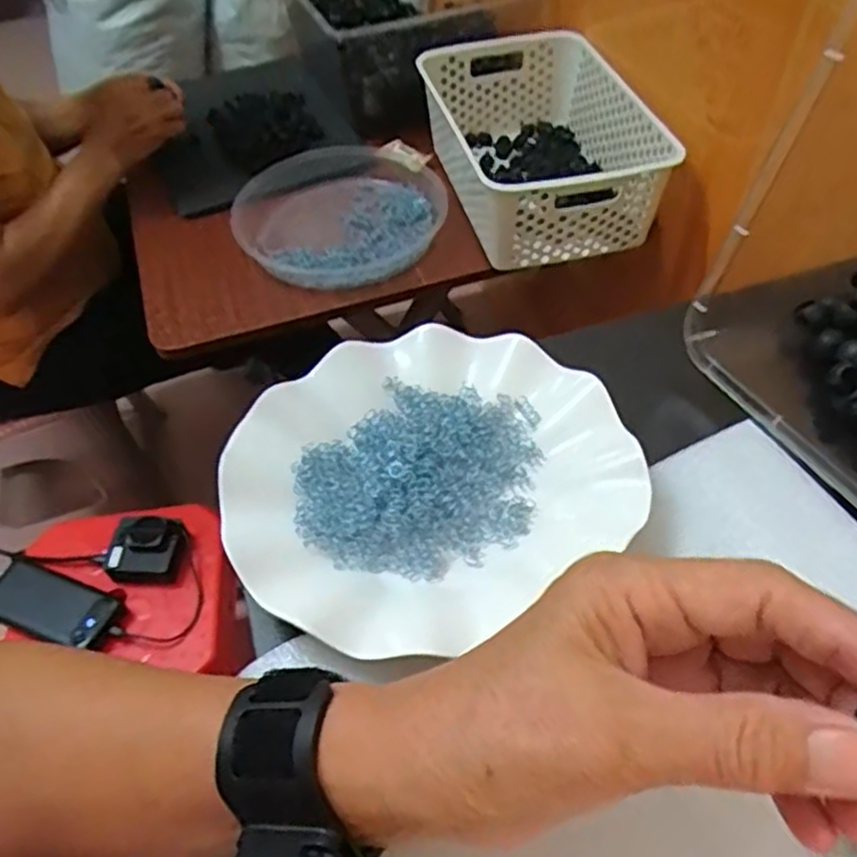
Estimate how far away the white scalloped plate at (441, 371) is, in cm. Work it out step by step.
Edge pixels: (219, 489), (652, 489)
True size ≈ 20.1 cm
Size in pixels = 652 - 219 = 433 px
Focal length ≈ 730 px
Distance from the camera = focal length · true size / size in pixels = 730 · 20.1 / 433 = 33.9 cm
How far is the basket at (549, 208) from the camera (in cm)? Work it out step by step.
Edge pixels: (449, 182), (674, 134)
True size ≈ 26.0 cm
Size in pixels = √((674 - 449)² + (182 - 134)²) = 230 px
Distance from the camera = focal length · true size / size in pixels = 730 · 26.0 / 230 = 82.5 cm
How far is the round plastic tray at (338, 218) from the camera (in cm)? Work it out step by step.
Edge pixels: (230, 218), (446, 218)
True size ≈ 24.5 cm
Size in pixels = 446 - 230 = 216 px
Distance from the camera = focal length · true size / size in pixels = 730 · 24.5 / 216 = 82.8 cm
